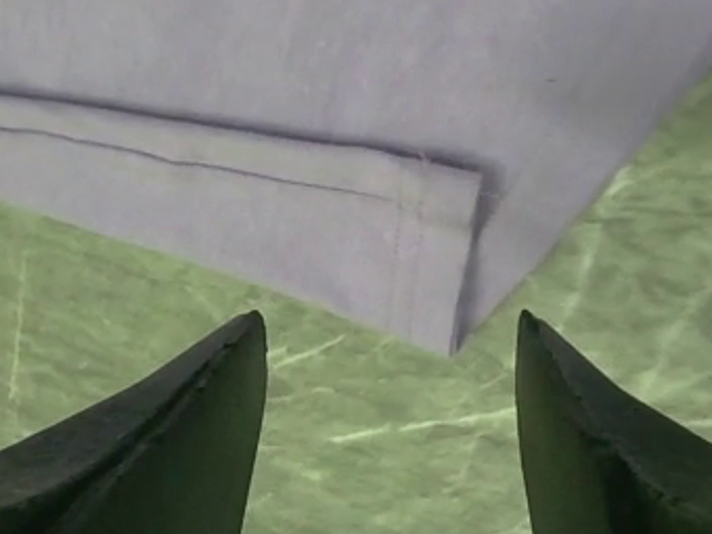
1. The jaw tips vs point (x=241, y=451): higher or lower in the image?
Higher.
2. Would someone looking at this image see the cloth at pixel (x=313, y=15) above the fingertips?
Yes.
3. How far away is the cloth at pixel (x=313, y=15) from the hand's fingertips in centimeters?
9.1 cm.
